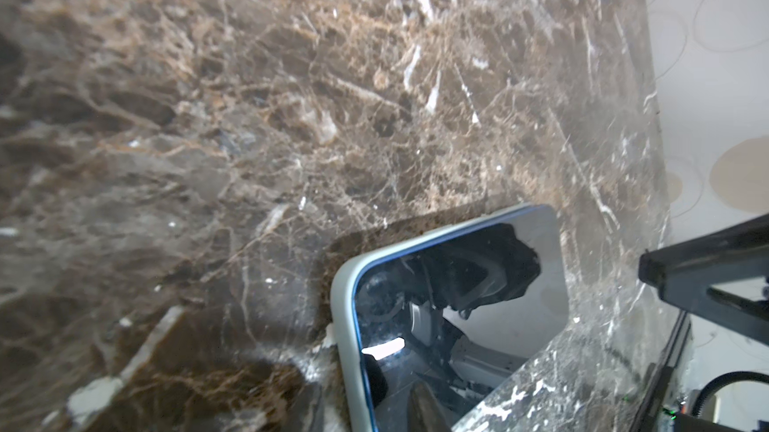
Along the approach direction, how far must the gripper still advance to reach the pale case near (343, 334)? (Unit: cm) Round it.
-> 1 cm.
To have my jaws aim straight at the pale case near (343, 334), which way in my camera view: up or down?
(A) up
(B) down
-> A
